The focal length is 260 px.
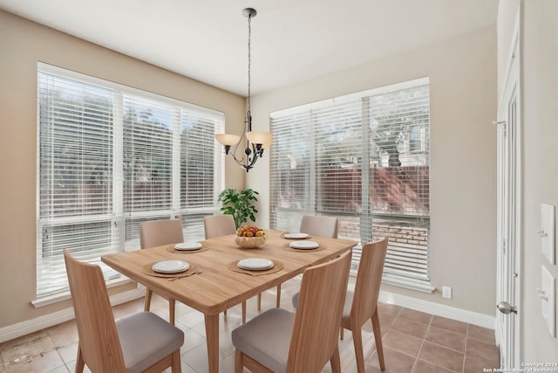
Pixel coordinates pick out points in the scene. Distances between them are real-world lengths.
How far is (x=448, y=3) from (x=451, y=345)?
9.42 feet

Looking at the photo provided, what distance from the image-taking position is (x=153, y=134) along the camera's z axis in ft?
11.1

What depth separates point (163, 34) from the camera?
267cm

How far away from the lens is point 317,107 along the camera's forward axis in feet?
12.2

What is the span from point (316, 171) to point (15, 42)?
3.41 metres

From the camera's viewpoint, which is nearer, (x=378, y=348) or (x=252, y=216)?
(x=378, y=348)

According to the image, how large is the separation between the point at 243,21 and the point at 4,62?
215 cm

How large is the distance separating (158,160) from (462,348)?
12.3 feet

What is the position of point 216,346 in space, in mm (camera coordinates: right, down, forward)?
(-315, 807, 1326)

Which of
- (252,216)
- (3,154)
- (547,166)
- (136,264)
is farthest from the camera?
(252,216)

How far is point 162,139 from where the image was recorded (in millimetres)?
3492

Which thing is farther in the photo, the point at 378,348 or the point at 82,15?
the point at 82,15

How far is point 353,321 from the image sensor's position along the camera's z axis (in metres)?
1.66

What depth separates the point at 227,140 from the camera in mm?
2414

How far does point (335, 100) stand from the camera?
3.51m

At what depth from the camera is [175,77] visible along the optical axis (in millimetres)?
3592

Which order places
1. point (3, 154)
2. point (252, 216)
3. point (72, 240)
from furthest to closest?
point (252, 216)
point (72, 240)
point (3, 154)

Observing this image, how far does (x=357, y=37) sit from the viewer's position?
2.69 metres

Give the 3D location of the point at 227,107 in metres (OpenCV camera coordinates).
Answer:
(-0.84, -1.28, 4.27)

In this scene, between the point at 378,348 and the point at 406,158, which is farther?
the point at 406,158

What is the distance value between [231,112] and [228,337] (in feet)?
10.7

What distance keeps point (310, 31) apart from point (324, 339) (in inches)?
104

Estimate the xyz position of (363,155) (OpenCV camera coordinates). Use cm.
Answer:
(105, -38, 328)
